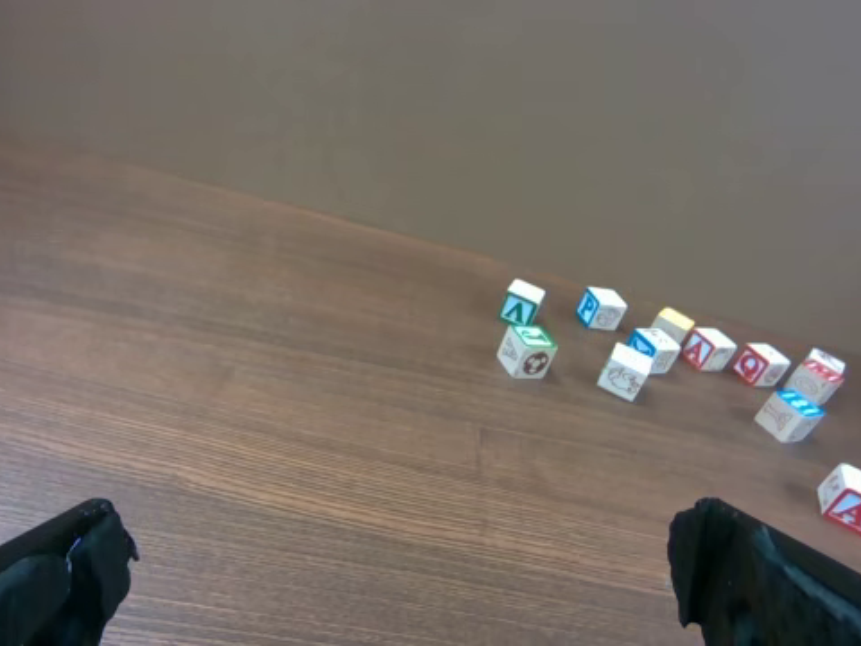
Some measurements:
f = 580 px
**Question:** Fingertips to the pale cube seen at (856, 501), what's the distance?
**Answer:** around 42.7 cm

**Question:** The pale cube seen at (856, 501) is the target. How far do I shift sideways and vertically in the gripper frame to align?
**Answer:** right by 30.0 cm; down by 20.4 cm

